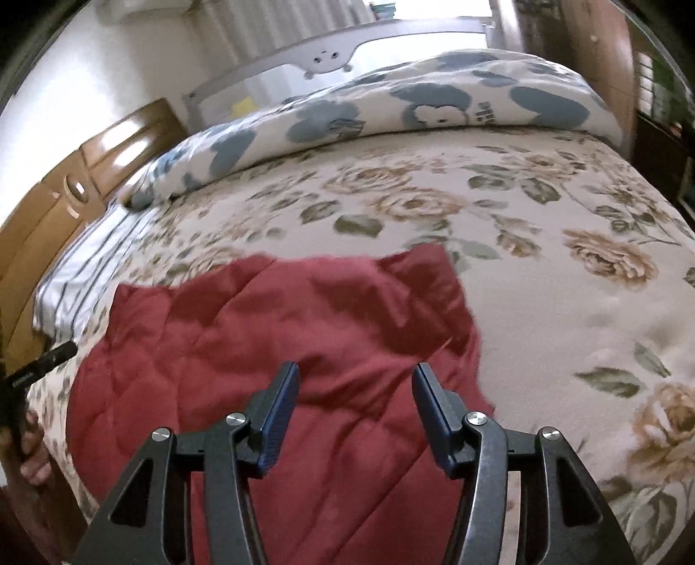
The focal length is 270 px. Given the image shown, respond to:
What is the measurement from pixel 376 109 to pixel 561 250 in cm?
57.7

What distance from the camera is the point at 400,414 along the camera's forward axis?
12.8 cm

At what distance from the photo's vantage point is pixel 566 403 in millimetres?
153

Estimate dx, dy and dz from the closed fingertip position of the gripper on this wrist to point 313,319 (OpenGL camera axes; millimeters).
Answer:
(-25, 23, -33)

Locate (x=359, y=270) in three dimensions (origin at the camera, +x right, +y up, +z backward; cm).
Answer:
(0.5, 1.8, -18.0)

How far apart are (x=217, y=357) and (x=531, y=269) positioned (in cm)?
31.6

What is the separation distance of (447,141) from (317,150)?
1.178 ft

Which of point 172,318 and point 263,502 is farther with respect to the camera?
point 172,318

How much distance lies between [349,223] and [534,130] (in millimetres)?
625

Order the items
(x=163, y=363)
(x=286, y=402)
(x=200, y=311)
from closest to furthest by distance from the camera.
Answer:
1. (x=286, y=402)
2. (x=163, y=363)
3. (x=200, y=311)

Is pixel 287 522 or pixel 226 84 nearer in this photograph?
pixel 287 522

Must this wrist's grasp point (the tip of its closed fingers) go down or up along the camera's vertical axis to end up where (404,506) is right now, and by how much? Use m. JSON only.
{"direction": "down", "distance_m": 0.062}

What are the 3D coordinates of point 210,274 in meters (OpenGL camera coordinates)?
(-0.125, 0.020, -0.212)

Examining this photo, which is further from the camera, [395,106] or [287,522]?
[395,106]

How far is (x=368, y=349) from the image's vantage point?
15.1 cm

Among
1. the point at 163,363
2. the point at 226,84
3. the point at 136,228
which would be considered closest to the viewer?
the point at 163,363

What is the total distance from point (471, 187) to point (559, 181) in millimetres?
192

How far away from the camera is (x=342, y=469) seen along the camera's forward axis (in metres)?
0.11

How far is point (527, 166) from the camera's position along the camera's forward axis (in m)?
0.39

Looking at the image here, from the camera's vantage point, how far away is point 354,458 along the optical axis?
0.380 feet

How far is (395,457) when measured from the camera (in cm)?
11.4

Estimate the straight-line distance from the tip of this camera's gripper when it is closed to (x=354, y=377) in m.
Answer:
0.01

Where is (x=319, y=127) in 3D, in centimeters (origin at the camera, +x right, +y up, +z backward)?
(-8.8, 46.5, -62.1)

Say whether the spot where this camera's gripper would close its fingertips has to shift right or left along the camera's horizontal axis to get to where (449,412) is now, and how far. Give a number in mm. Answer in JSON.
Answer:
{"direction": "right", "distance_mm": 31}

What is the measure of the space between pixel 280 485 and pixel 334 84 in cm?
148.7

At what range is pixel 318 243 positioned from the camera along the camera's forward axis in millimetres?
379

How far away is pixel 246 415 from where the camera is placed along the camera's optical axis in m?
0.08
